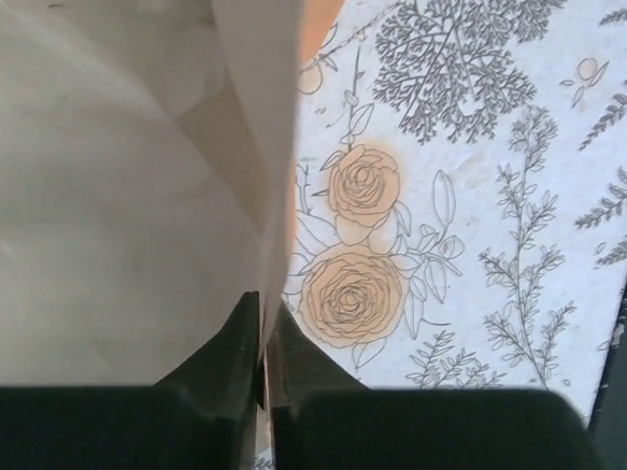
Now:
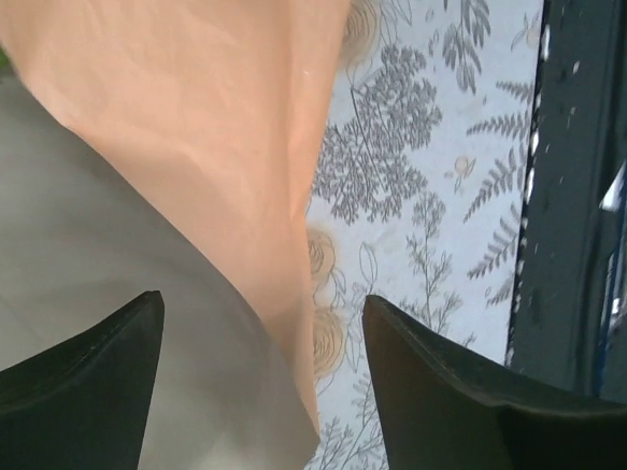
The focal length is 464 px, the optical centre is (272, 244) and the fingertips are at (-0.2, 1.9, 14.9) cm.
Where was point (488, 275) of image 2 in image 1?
[603, 227]
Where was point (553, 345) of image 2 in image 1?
out of view
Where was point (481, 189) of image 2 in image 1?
[610, 107]
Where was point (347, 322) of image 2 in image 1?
[410, 274]
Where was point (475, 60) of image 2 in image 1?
out of view
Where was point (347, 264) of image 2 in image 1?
[416, 197]
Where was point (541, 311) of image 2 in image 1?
out of view
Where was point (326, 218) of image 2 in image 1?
[392, 134]
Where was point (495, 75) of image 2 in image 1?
out of view
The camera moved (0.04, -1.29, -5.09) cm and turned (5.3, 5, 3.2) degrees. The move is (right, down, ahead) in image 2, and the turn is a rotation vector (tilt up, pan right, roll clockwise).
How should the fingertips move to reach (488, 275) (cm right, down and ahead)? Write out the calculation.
Same point in image 1: (603, 227)
Lens distortion: small
With the camera's turn undone = (603, 227) rotated by (-5.3, -5, -3.2) degrees = (545, 253)
Parallax in x = 545 - 488 = 57 px
Pixels from centre = 545 - 272 = 273 px
Depth = (focal length * move right - pixels from centre * move ahead) / parallax = (464 * 0.04 - 273 * (-5.09)) / 57 = (18.56 - (-1389.57)) / 57 = 1408.13 / 57 = 24.7 cm
Right of the camera = (x - centre x) * depth / focal length = (488 - 272) * 24.7 / 464 = 11.5 cm
Down from the camera = (y - centre y) * depth / focal length = (275 - 244) * 24.7 / 464 = 1.7 cm
Offset = (right, down, depth) - fingertips = (11.5, 1.7, 24.7) - (-0.2, 1.9, 14.9) = (11.7, -0.2, 9.8) cm
Would the fingertips close on that exact spot? no
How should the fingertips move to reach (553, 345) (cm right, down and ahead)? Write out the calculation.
Same point in image 1: out of view, so can't triangulate
Depth ~ 25.3 cm
Right of the camera ~ 15.5 cm
Down from the camera ~ 5.6 cm
Offset = (right, down, depth) - fingertips = (15.5, 5.6, 25.3) - (-0.2, 1.9, 14.9) = (15.7, 3.7, 10.4) cm
Would the fingertips close on that exact spot? no
